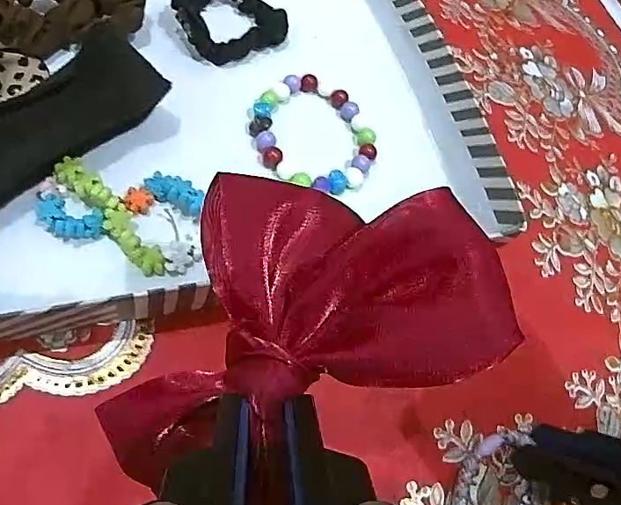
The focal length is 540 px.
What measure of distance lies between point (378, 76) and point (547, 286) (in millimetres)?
152

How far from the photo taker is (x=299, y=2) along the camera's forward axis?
12.35 inches

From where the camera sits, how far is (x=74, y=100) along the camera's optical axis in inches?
8.36

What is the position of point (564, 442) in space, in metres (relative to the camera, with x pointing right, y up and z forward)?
(0.116, -0.083, 0.214)

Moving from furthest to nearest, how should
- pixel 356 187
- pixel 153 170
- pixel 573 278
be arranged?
pixel 573 278 > pixel 356 187 > pixel 153 170

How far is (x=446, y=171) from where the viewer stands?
28.4 cm

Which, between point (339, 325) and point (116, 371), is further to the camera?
point (116, 371)

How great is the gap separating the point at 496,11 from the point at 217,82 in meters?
0.248

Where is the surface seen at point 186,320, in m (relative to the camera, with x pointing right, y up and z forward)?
(-0.051, -0.028, 0.217)

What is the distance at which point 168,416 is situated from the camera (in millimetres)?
120

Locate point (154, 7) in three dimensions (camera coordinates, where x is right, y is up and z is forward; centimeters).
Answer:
(-8.7, 14.3, 28.1)

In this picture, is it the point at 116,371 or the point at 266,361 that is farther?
the point at 116,371

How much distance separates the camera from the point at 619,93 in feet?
1.273

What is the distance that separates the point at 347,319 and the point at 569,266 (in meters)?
0.220

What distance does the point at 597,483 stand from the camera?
18.9 cm

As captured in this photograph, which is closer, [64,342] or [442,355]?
[442,355]

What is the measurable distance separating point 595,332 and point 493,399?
0.289 feet

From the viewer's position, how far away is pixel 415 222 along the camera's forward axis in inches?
5.11

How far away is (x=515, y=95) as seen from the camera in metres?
0.340

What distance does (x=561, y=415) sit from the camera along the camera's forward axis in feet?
0.820

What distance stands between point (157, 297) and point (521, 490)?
0.188 meters

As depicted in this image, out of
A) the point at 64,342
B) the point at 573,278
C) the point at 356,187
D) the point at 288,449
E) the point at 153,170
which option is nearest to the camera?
the point at 288,449

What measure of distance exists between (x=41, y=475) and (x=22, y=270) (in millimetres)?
85
